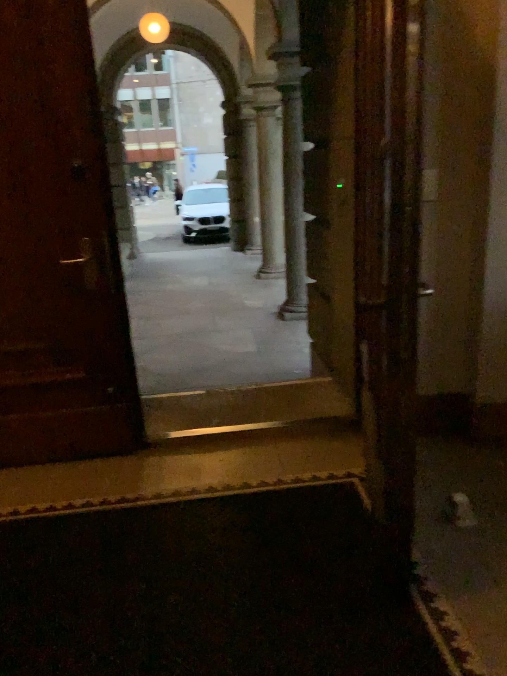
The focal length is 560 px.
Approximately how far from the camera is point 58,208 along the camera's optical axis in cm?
254

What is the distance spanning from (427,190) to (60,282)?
1.79 m

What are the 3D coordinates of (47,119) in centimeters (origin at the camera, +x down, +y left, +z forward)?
(-92, 89, 242)

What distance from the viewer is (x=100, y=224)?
259 cm

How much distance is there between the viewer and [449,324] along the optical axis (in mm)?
2807

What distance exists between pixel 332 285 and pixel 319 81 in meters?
1.30

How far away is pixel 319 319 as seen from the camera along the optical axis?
3949mm

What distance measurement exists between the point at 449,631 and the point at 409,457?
1.76ft

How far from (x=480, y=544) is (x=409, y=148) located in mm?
1489

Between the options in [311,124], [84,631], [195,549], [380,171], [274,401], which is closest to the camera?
[380,171]

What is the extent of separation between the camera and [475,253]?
8.81ft

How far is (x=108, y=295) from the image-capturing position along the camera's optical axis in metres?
2.70

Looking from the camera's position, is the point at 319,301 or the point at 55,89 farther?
the point at 319,301

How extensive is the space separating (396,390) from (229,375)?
284 centimetres

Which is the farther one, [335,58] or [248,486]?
[335,58]

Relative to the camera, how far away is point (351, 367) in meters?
3.07

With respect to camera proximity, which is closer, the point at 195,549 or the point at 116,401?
the point at 195,549

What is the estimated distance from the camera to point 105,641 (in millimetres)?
1755

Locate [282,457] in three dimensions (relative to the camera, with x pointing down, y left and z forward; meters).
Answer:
(0.63, -0.15, 2.78)

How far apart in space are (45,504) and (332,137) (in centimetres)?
236

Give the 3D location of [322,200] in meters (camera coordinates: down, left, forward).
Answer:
(-0.83, -0.44, 3.56)

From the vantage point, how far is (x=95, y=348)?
2.75 m

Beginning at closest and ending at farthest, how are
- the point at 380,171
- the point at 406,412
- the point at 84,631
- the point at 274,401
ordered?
the point at 380,171 < the point at 406,412 < the point at 84,631 < the point at 274,401
